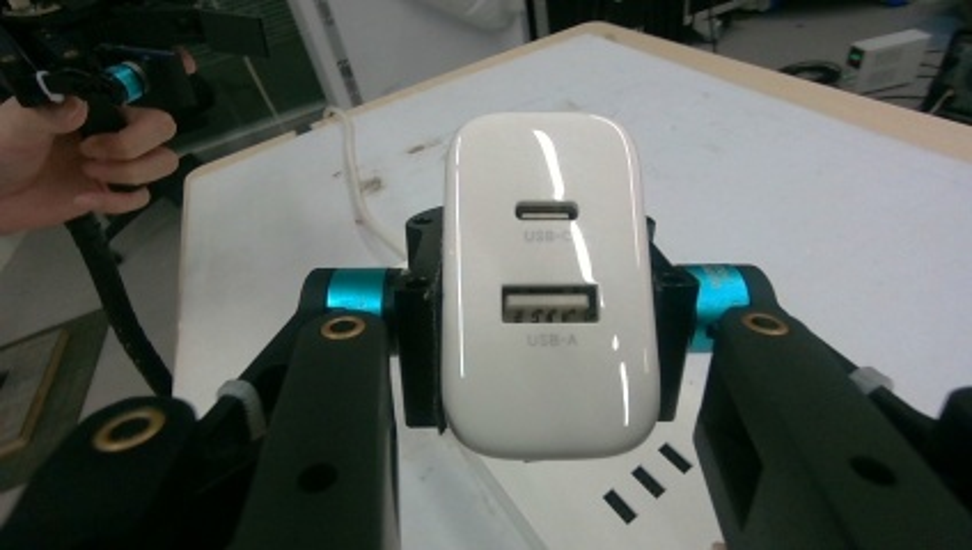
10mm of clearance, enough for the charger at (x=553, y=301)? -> Nope
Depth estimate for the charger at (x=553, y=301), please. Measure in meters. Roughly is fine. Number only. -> 0.08
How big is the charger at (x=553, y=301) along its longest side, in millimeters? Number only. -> 60
